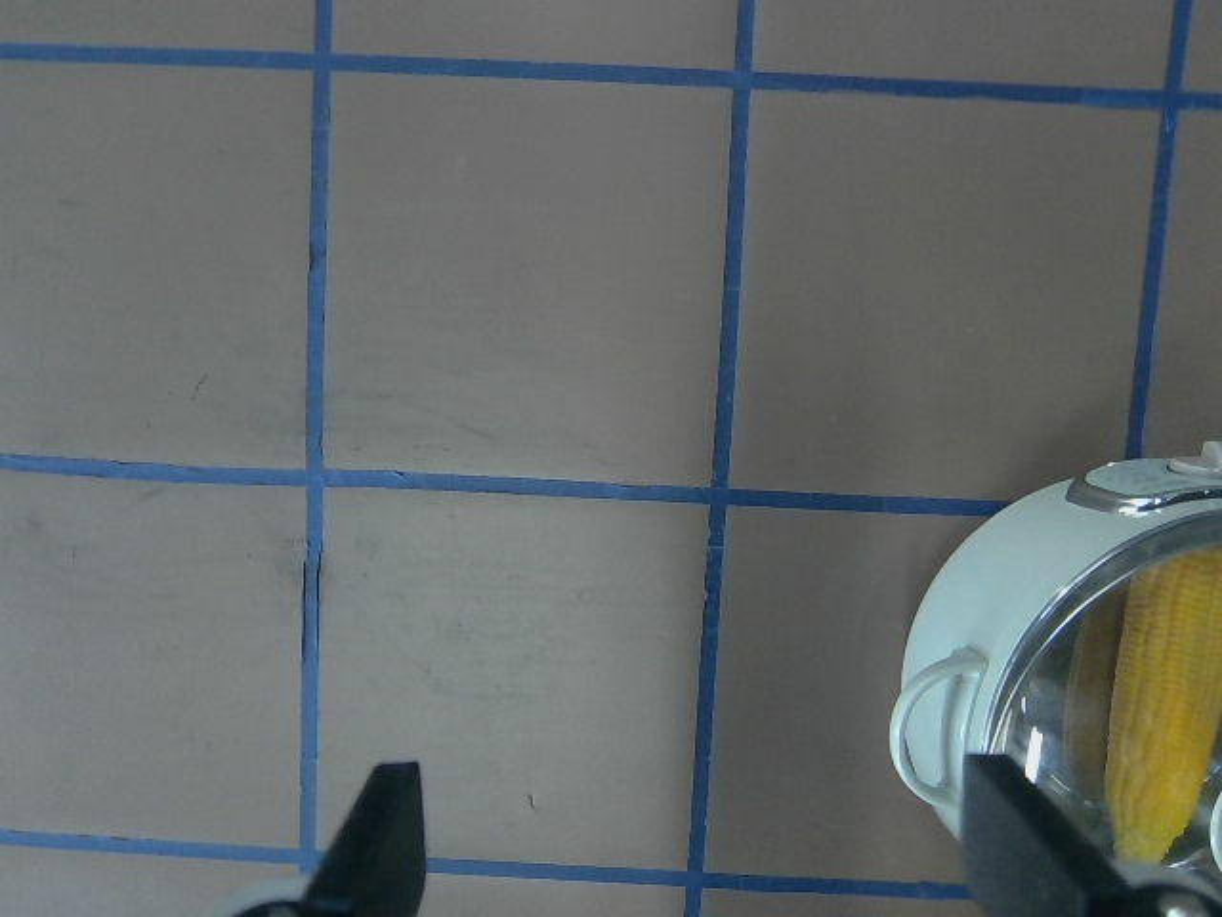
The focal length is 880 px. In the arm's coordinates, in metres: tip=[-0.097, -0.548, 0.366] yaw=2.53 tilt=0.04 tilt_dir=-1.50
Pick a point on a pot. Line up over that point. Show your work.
Pot: at (995, 610)
Going straight down, the gripper lands at: (652, 510)
Gap right in the picture ≈ 0.161 m
Gap up in the picture ≈ -0.036 m
Picture right, in the arm's axes = (cos(yaw), sin(yaw)) = (cos(2.53), sin(2.53)) = (-0.819, 0.574)
Picture up, in the arm's axes = (-sin(yaw), cos(yaw)) = (-0.574, -0.819)
Move = gap right * picture right + gap up * picture up = 0.161 * (-0.819, 0.574) + (-0.036) * (-0.574, -0.819) = (-0.111, 0.122) m
Goal = tip + move = (-0.097, -0.548) + (-0.111, 0.122) = (-0.208, -0.426) m
Distance to move = sqrt((-0.111)^2 + 0.122^2) = 0.165 m
Lined up before the move (within 0.02 m)? 0.165 >= 0.02, so no
